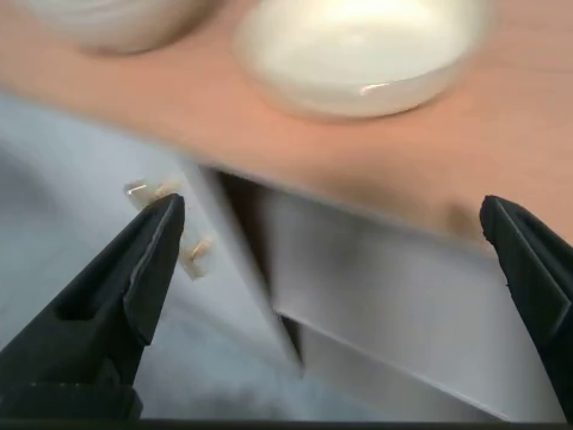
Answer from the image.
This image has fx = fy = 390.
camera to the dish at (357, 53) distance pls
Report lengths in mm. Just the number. 256
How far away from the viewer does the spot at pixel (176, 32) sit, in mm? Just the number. 291
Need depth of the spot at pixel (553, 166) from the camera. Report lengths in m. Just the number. 0.171
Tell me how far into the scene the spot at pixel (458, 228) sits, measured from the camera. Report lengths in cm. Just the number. 16.1
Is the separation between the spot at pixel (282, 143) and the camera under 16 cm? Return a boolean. false
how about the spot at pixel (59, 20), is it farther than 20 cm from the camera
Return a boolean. true
